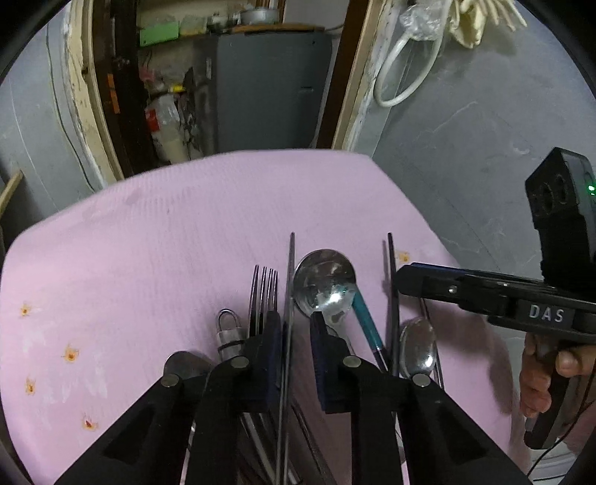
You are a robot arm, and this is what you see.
Taking 30 cm as the threshold, is the thin steel chopstick near (291, 299) beyond it from the camera? Answer in JSON.
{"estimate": false}
How far back from the lens is the teal handle near (367, 325)? (in cm) Answer in JSON.
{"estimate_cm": 14.0}
Pick the nearer of pixel (256, 392) and the pink cloth near (168, 231). Answer in JSON.
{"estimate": "pixel (256, 392)"}
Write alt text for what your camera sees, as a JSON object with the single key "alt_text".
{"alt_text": "A fork, spoons and other slender utensils stand between and around black gripper jaws, in front of a pink surface, while a hand at the right holds a black device and an open doorway shows behind."}
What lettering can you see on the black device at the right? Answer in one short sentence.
It has the letters "DAS" on it in a light colour.
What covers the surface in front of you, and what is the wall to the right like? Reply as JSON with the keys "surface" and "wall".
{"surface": "pink cloth", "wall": "grey"}
